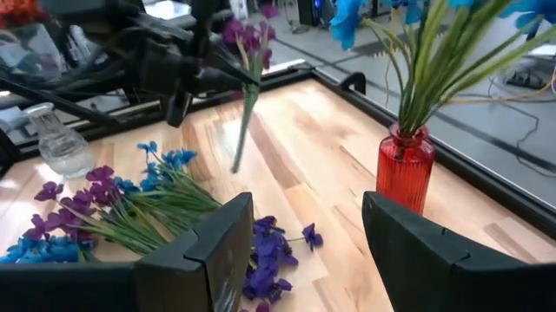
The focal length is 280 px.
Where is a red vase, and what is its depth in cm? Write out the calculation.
Position in the image: (404, 165)
Edge pixels: (377, 161), (431, 172)
Apparent span = √((431 - 377)² + (172 - 161)²) = 55 px
Physical span ≈ 5.1 cm
Depth = focal length · physical span / apparent span = 280 · 5.1 / 55 = 26.0 cm
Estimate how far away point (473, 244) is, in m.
0.065
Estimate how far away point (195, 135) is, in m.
0.599
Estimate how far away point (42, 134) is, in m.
0.486
